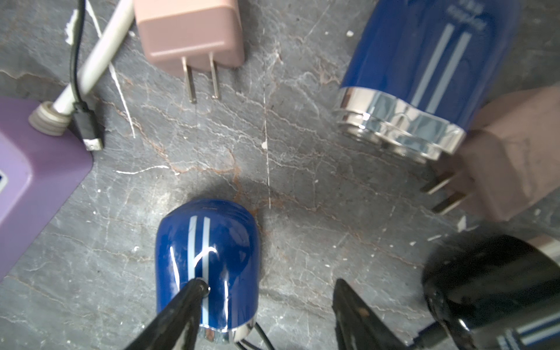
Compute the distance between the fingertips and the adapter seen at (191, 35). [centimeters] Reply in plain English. 11 centimeters, roughly.
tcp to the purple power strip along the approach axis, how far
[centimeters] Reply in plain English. About 2 centimeters, forward only.
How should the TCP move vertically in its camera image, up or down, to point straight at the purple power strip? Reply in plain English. It has to go up to point at the purple power strip.
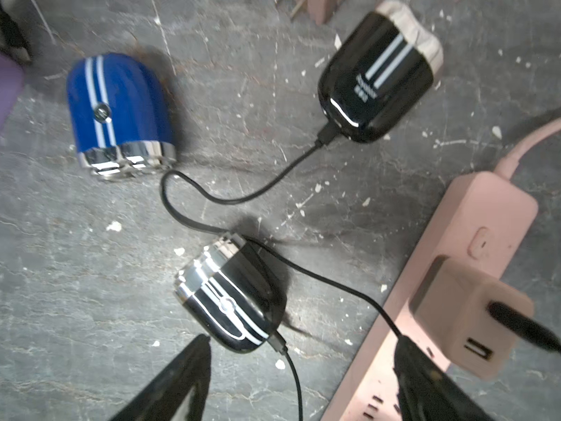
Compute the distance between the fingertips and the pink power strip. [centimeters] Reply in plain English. 13 centimeters, roughly.
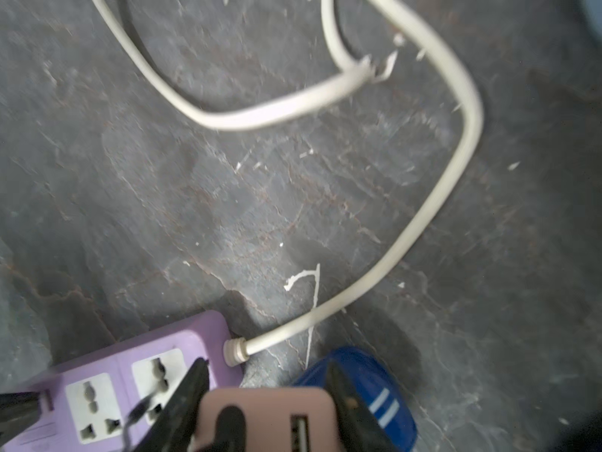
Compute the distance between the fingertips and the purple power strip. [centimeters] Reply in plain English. 5 centimeters, roughly.
